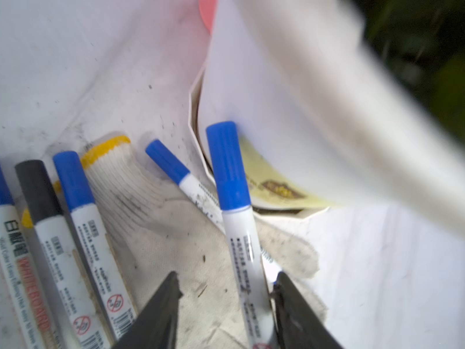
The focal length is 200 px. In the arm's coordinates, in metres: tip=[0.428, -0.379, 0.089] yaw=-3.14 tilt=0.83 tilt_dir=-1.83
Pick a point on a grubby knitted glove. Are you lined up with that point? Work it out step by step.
Grubby knitted glove: pixel (151, 242)
Going straight down, the gripper lands at: (227, 285)
Offset right in the image ≈ -0.040 m
Offset up in the image ≈ 0.018 m
Image right, in the arm's axes = (cos(yaw), sin(yaw)) = (cos(-3.14), sin(-3.14)) = (-1.000, -0.002)
Image up, in the arm's axes = (-sin(yaw), cos(yaw)) = (0.002, -1.000)
Move = offset right · image right + offset up · image up = -0.040 · (-1.000, -0.002) + 0.018 · (0.002, -1.000) = (0.040, -0.018) m
New position = tip + move = (0.428, -0.379) + (0.040, -0.018) = (0.468, -0.397) m
Length of the move = √(0.040² + (-0.018)²) = 0.044 m
Lined up (within 0.02 m)? 0.044 ≥ 0.02, so no
